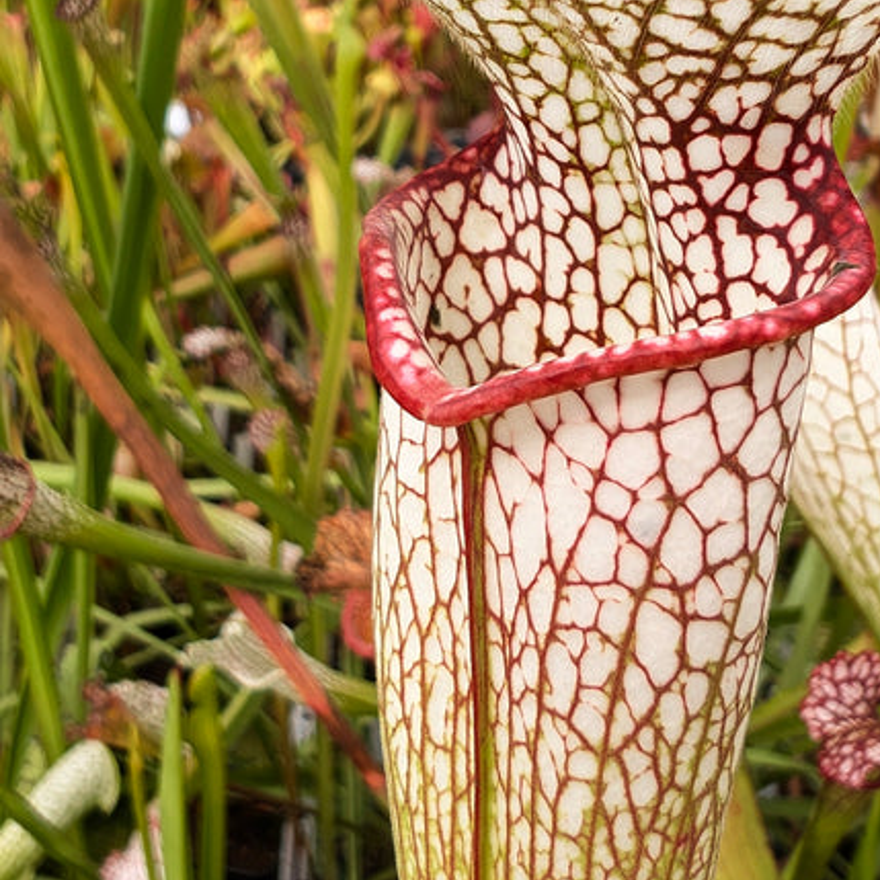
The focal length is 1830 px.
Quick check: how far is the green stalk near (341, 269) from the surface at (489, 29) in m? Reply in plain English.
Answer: 0.163 m
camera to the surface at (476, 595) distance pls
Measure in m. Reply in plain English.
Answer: Maybe 0.329 m.
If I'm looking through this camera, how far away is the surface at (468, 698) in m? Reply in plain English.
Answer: It's roughly 0.334 m from the lens.
